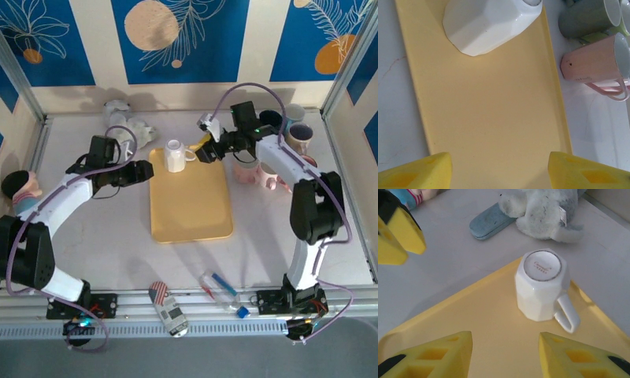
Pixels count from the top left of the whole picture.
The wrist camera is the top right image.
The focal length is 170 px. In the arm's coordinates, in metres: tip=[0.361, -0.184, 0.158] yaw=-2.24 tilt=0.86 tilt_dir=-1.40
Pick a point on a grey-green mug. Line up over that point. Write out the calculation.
Grey-green mug: at (584, 15)
Where the gripper would land: (430, 141)
Gap right in the image ~ 0.265 m
Gap up in the image ~ 0.227 m
Image right, in the arm's axes = (cos(yaw), sin(yaw)) = (cos(-2.24), sin(-2.24)) = (-0.620, -0.784)
Image up, in the arm's axes = (-sin(yaw), cos(yaw)) = (0.784, -0.620)
Move = gap right * image right + gap up * image up = 0.265 * (-0.620, -0.784) + 0.227 * (0.784, -0.620) = (0.014, -0.349) m
Target = tip + move = (0.361, -0.184) + (0.014, -0.349) = (0.375, -0.533) m
Length of the move = sqrt(0.014**2 + (-0.349)**2) = 0.349 m
Lined up before moving (within 0.02 m)? 0.349 >= 0.02, so no
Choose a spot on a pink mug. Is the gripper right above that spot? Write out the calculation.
Pink mug: at (593, 60)
Where the gripper would land: (430, 141)
Gap right in the image ~ 0.262 m
Gap up in the image ~ 0.132 m
Image right, in the arm's axes = (cos(yaw), sin(yaw)) = (cos(-2.24), sin(-2.24)) = (-0.620, -0.784)
Image up, in the arm's axes = (-sin(yaw), cos(yaw)) = (0.784, -0.620)
Move = gap right * image right + gap up * image up = 0.262 * (-0.620, -0.784) + 0.132 * (0.784, -0.620) = (-0.059, -0.287) m
Target = tip + move = (0.361, -0.184) + (-0.059, -0.287) = (0.302, -0.471) m
Length of the move = sqrt((-0.059)**2 + (-0.287)**2) = 0.293 m
Lined up (within 0.02 m)? 0.293 >= 0.02, so no
